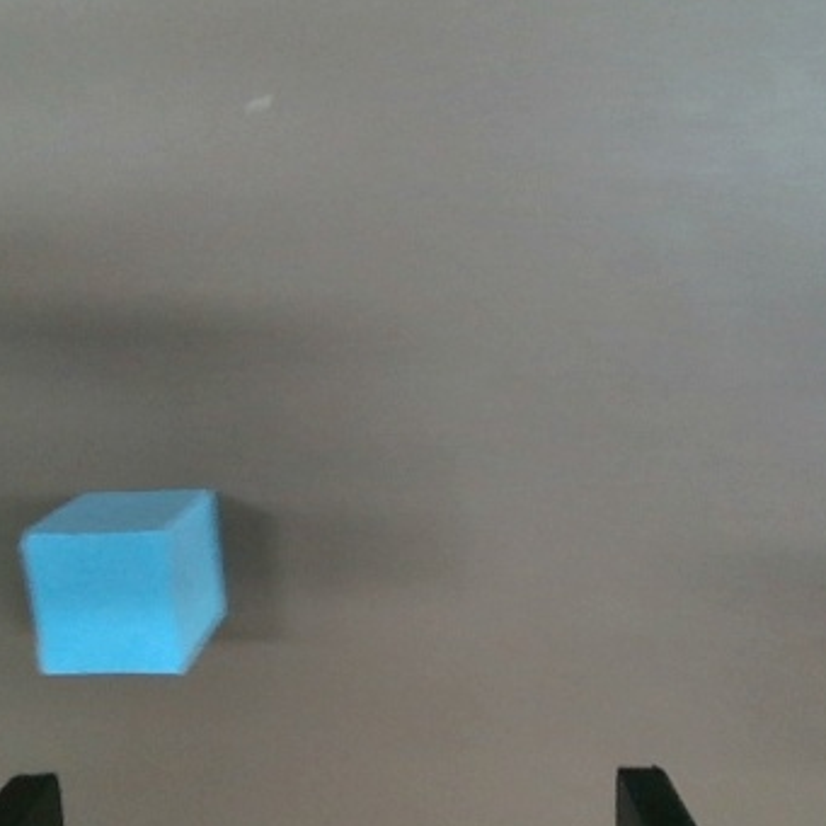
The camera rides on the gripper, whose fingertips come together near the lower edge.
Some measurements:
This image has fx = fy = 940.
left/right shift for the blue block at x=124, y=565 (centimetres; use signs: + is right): -9
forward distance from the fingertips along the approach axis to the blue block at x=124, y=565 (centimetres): 19
